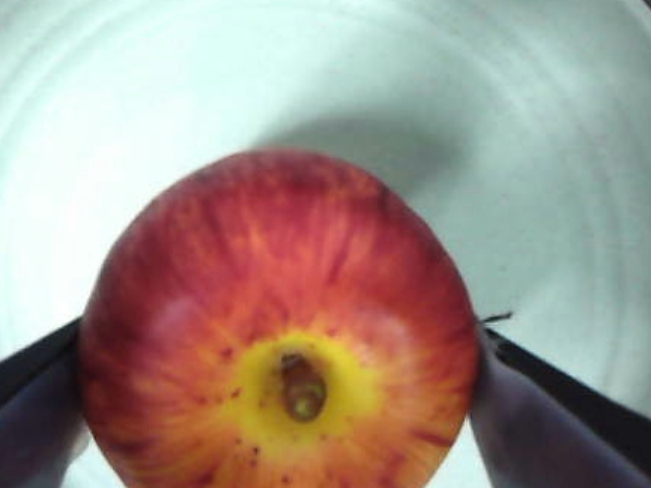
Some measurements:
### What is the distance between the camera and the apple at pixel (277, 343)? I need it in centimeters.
10.2 cm.

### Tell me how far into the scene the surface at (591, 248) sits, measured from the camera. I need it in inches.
6.6 in.

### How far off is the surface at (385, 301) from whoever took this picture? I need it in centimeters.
10.3 cm.

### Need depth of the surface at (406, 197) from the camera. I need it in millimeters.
166 mm.

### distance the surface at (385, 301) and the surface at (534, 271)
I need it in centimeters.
7.8 cm.

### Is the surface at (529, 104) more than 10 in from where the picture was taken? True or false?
False.

